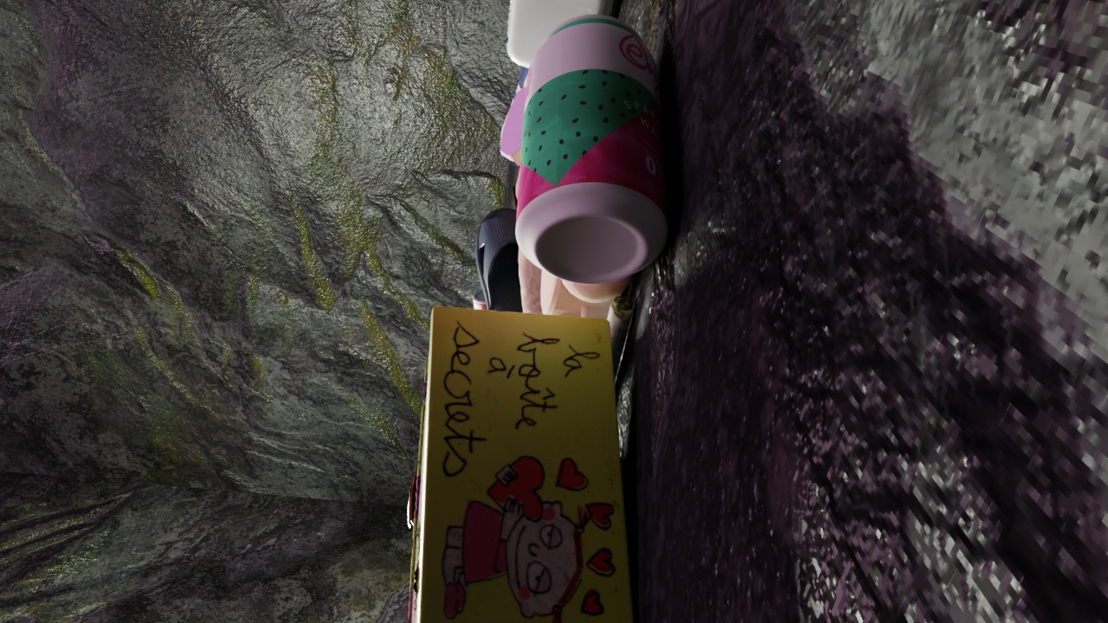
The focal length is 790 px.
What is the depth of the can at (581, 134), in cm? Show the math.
Endpoints: (591, 16), (591, 283)
Actual span ≈ 16.7 cm
Apparent span = 283 - 16 = 267 px
Distance = focal length · actual span / apparent span = 790 · 16.7 / 267 = 49.4 cm
